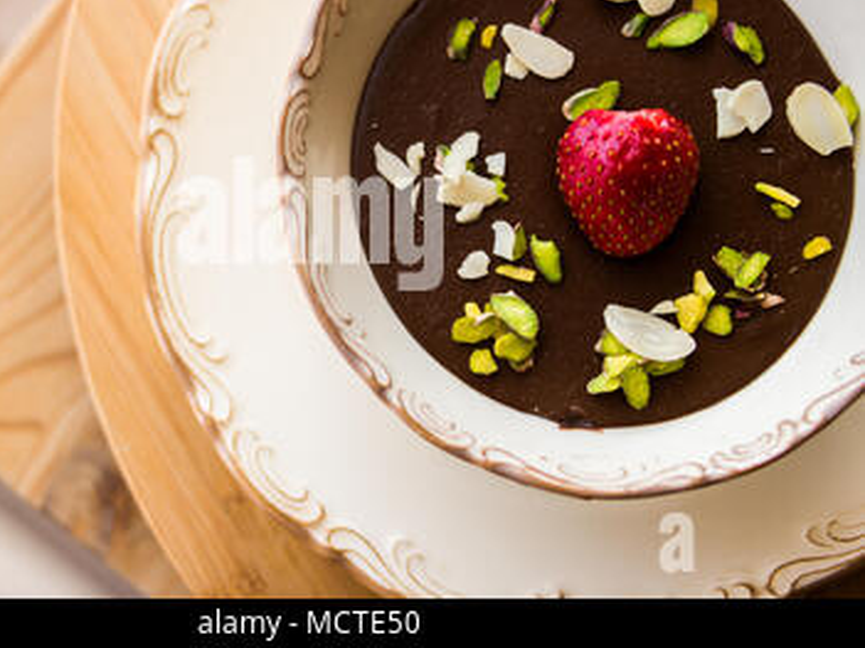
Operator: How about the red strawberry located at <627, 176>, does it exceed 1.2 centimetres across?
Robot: Yes.
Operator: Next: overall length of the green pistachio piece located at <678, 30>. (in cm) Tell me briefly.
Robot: Measured end to end, the green pistachio piece located at <678, 30> is approximately 1.3 centimetres.
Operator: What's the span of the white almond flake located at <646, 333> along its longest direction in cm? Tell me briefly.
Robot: Measured along its longest side, the white almond flake located at <646, 333> is about 1.8 centimetres.
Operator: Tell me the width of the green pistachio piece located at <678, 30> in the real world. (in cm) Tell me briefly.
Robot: The real-world width of the green pistachio piece located at <678, 30> is close to 0.7 centimetres.
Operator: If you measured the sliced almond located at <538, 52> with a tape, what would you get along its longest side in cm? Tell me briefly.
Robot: At its longest, the sliced almond located at <538, 52> measures roughly 1.5 centimetres.
